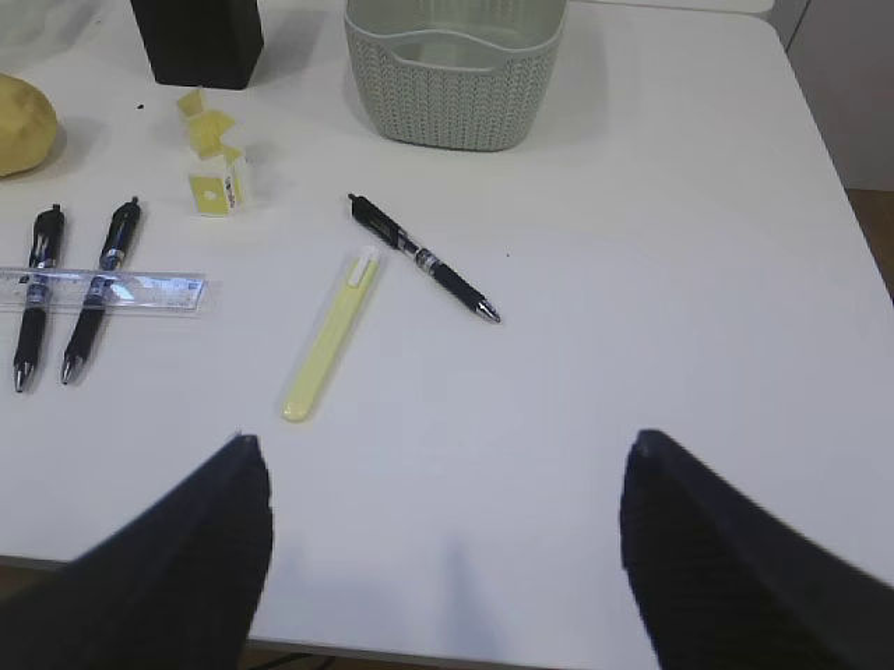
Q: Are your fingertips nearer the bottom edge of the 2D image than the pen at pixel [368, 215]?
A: yes
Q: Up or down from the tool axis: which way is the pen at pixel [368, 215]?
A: down
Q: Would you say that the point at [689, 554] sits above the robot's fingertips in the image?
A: no
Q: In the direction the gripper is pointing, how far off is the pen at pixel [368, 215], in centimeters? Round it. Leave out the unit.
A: 35
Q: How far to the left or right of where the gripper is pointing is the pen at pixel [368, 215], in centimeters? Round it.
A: left 4
